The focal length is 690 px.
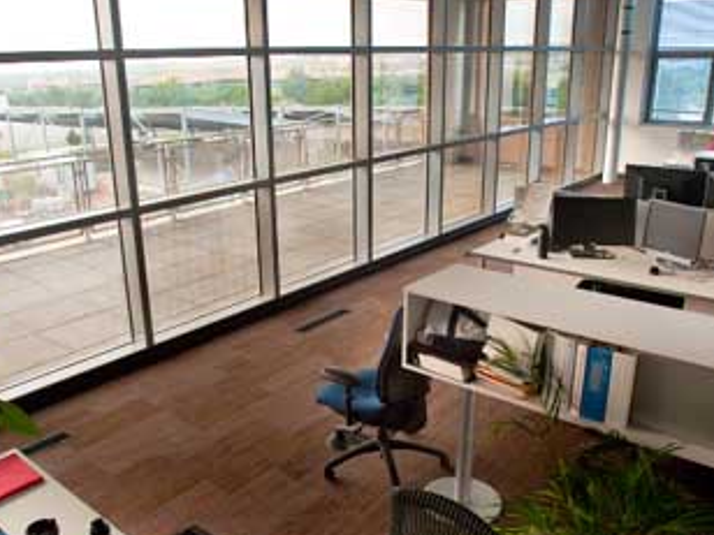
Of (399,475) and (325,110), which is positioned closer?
(399,475)

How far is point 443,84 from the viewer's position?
22.8 ft

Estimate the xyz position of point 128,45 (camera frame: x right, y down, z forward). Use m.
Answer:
(-1.39, -1.35, 4.24)

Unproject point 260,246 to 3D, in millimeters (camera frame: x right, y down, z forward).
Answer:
(-760, -159, 5437)

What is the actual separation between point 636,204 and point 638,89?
6601 millimetres

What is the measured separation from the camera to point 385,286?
20.4 ft

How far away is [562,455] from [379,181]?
4.44 meters

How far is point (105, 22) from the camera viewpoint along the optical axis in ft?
13.4

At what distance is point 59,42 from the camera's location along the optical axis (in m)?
3.96

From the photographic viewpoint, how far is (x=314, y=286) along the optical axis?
5900mm

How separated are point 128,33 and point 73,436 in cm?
241

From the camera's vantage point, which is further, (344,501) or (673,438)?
(344,501)

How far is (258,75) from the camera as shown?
5076mm

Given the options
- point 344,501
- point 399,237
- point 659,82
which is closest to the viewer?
point 344,501

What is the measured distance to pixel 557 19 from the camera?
366 inches

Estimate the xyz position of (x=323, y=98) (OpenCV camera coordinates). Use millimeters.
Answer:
(-292, -1429, 5962)

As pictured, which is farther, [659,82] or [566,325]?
[659,82]

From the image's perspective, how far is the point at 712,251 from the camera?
176 inches

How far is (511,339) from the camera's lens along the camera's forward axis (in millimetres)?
2644

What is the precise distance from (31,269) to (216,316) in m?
1.38

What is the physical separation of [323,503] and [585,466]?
4.95 feet

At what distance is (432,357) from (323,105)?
12.1ft

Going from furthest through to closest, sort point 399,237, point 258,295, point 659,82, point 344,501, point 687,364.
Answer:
point 659,82 → point 399,237 → point 258,295 → point 344,501 → point 687,364
